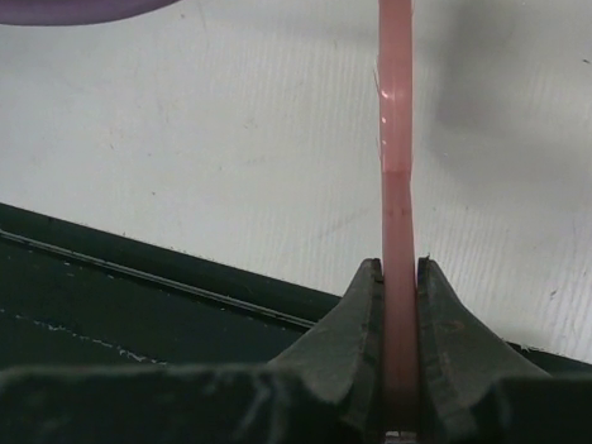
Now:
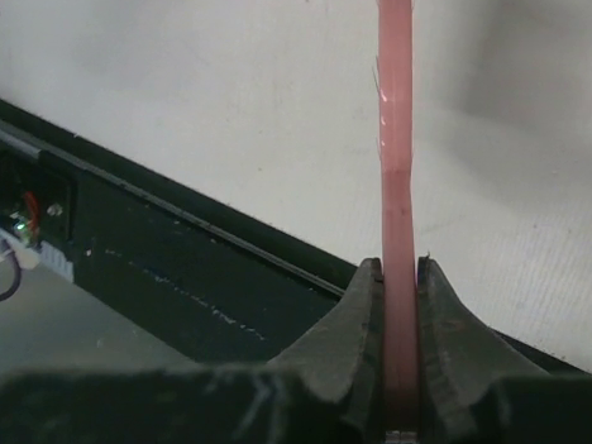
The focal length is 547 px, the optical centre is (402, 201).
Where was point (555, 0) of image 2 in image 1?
out of view
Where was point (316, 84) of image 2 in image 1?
[203, 98]
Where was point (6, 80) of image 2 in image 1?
out of view
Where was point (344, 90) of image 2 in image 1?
[232, 101]
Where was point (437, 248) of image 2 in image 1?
[345, 245]
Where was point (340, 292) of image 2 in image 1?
[254, 307]
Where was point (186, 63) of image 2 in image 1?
[58, 93]
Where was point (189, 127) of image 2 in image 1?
[69, 159]
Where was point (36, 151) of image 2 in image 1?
out of view
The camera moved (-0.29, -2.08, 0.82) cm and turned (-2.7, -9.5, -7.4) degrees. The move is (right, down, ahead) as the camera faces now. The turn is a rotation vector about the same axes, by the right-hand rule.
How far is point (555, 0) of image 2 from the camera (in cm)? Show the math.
In image 1: out of view, so can't triangulate
Depth by eye ~ 30.8 cm
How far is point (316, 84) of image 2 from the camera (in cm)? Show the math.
In image 1: (203, 98)
Lens distortion: small
Without the rotation = (203, 98) rotated by (2.7, 9.5, 7.4) degrees = (315, 58)
Shift in y = 58 - 84 = -26 px
Pixels from centre = 58 - 201 = -143 px
Depth = (focal length * move down - pixels from centre * move ahead) / shift = (547 * (-2.08) - (-143) * 0.82) / (-26) = (-1137.76 - (-117.26)) / (-26) = -1020.5 / (-26) = 39.2 cm
